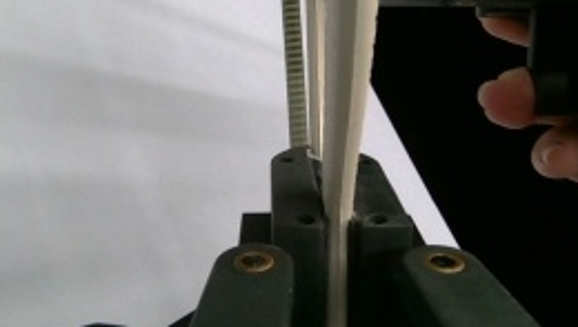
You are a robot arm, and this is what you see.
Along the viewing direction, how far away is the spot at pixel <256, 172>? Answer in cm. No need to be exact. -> 28 cm.
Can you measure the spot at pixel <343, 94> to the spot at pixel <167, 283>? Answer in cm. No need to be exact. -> 14 cm.
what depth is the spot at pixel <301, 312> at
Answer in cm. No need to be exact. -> 8 cm.
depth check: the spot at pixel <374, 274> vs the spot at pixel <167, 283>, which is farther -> The spot at pixel <167, 283>.
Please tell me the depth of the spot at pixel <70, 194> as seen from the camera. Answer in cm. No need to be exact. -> 18 cm.
